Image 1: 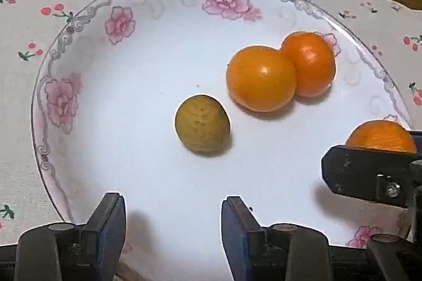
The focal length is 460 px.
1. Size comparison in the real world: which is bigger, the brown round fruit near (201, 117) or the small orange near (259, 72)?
small orange
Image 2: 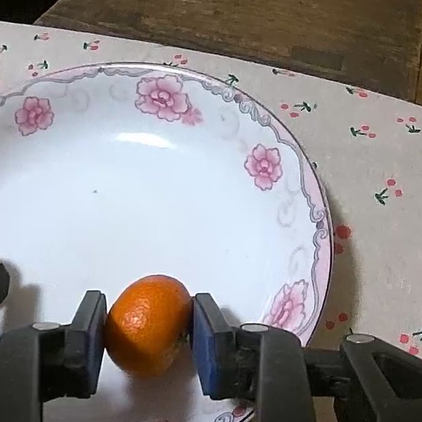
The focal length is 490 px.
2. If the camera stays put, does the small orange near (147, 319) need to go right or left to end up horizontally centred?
right
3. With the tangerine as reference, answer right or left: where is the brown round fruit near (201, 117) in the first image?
left
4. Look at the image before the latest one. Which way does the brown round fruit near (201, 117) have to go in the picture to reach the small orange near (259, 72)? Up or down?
up
